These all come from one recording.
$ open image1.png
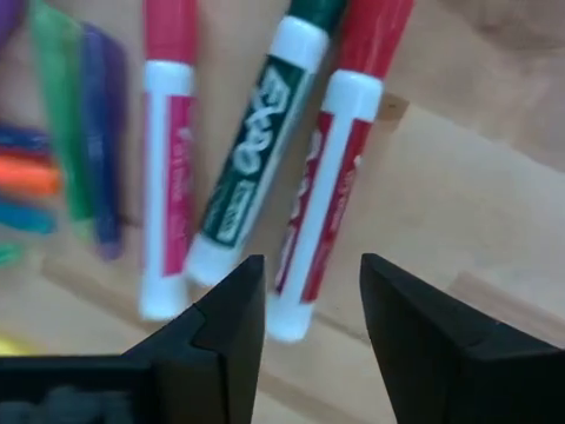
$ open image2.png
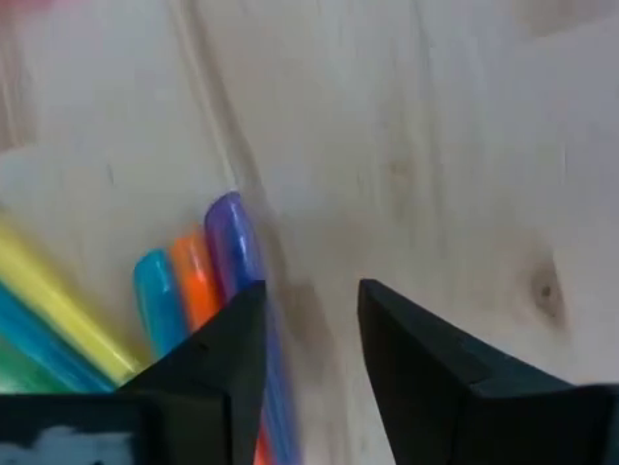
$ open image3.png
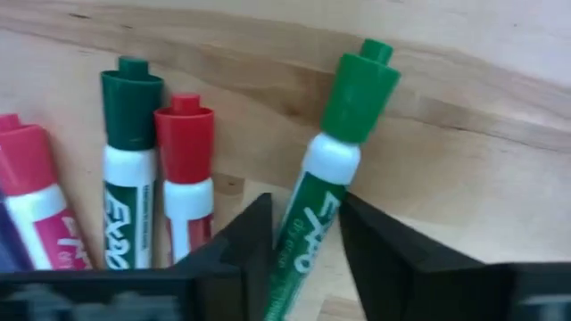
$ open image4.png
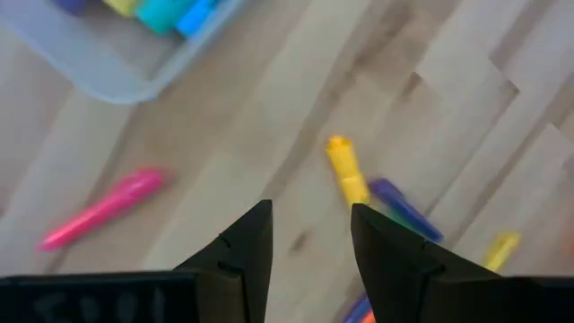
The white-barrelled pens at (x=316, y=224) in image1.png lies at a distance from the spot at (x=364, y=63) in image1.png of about 5 cm.
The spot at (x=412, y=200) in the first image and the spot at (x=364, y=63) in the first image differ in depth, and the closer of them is the spot at (x=364, y=63) in the first image.
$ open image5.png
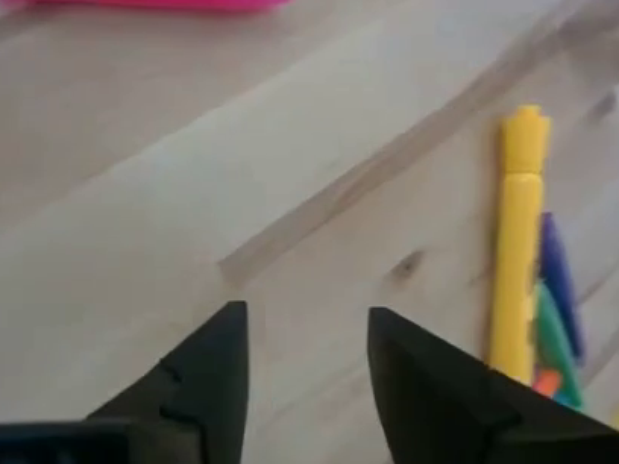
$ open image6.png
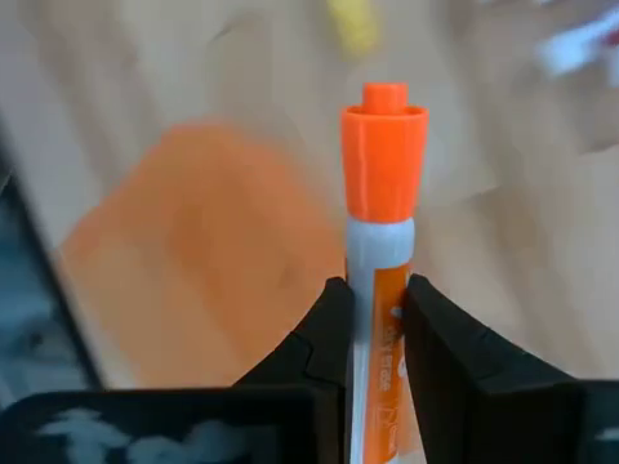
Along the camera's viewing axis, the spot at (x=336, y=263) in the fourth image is 23 cm out.
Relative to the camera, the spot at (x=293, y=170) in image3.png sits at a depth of 11 cm.
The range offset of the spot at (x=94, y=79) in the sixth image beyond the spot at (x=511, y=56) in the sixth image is 10 cm.
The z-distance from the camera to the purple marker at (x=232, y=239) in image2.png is 12 cm.
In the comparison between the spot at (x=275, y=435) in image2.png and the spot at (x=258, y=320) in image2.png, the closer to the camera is the spot at (x=258, y=320) in image2.png.
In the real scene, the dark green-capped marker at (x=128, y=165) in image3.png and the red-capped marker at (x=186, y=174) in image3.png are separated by 2 cm, point to point.
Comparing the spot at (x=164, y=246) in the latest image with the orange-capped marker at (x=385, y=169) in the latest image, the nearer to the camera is the orange-capped marker at (x=385, y=169) in the latest image.
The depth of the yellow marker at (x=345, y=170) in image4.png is 21 cm.
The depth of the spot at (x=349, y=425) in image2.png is 13 cm.
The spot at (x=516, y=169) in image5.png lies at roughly 22 cm from the camera.
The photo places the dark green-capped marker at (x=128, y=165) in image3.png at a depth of 10 cm.
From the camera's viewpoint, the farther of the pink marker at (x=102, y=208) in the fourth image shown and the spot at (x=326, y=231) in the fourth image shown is the spot at (x=326, y=231) in the fourth image shown.
